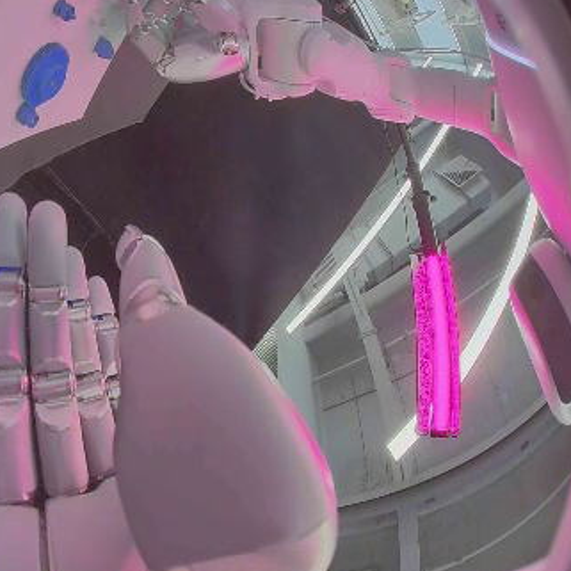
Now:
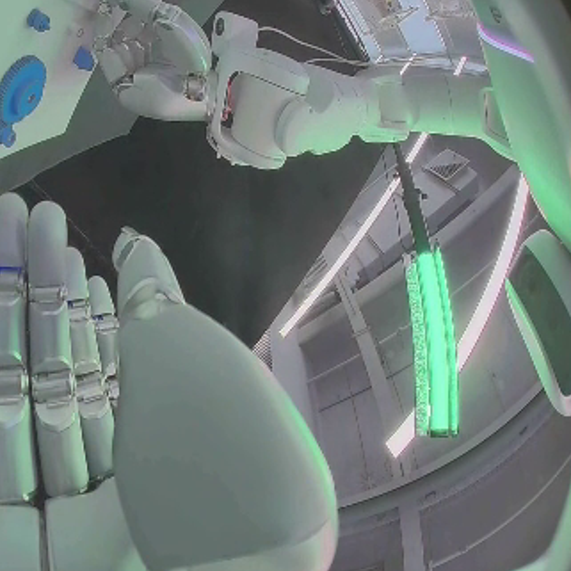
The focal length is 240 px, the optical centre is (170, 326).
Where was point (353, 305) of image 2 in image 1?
[360, 305]
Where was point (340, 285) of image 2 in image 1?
[349, 286]
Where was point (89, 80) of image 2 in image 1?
[108, 69]
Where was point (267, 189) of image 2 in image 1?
[278, 184]
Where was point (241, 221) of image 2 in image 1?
[251, 215]
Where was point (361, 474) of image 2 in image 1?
[362, 475]
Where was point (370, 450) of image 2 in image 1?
[372, 452]
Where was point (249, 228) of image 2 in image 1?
[259, 222]
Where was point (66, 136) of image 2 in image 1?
[84, 121]
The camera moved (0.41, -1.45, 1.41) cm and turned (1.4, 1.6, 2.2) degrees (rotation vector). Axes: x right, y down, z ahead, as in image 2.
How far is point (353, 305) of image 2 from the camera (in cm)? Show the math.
In image 1: (360, 305)
Lens distortion: too large to triangulate
Depth by eye ≈ 211.1 cm
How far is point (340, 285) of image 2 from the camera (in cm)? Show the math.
In image 1: (349, 286)
Lens distortion: too large to triangulate
Depth by eye ≈ 228.6 cm
